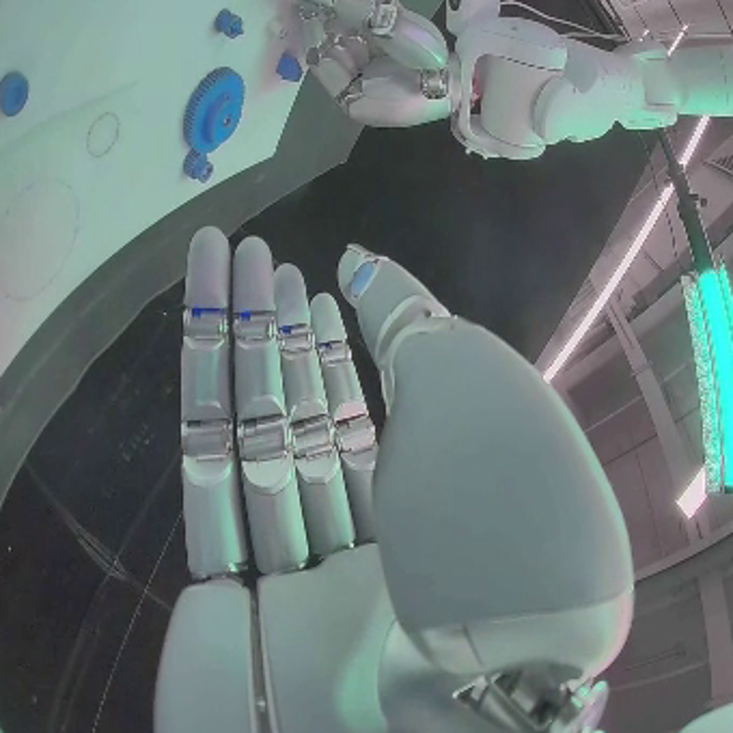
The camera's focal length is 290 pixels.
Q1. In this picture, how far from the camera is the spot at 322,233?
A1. 100.8 centimetres.

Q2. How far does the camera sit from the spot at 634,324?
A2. 200.6 centimetres.

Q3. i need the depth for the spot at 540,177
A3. 95.4 centimetres.

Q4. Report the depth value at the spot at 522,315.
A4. 115.3 centimetres.

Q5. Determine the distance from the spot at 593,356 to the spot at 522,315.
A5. 200.1 centimetres.

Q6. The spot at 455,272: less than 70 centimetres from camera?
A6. Nope.

